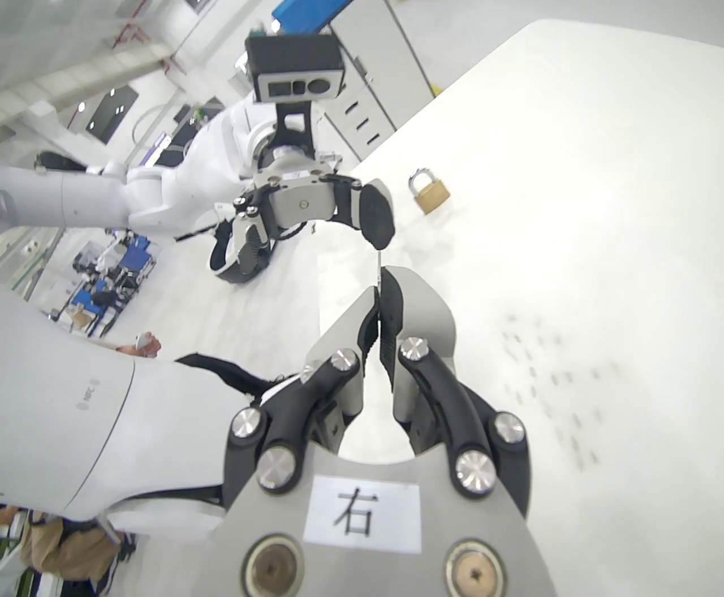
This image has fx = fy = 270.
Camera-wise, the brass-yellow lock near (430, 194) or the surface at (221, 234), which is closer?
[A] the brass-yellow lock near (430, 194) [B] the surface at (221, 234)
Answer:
A
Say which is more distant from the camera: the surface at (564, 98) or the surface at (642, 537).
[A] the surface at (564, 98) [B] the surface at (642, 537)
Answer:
A
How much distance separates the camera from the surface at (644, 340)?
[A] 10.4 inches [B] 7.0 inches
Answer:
B
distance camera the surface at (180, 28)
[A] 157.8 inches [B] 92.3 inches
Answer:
A
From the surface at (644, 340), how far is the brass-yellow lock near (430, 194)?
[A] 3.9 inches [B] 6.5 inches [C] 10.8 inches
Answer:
C
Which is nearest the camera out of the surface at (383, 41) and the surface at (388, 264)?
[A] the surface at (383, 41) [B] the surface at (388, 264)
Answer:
B
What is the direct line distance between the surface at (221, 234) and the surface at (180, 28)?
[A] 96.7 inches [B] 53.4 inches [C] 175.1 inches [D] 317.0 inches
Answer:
C
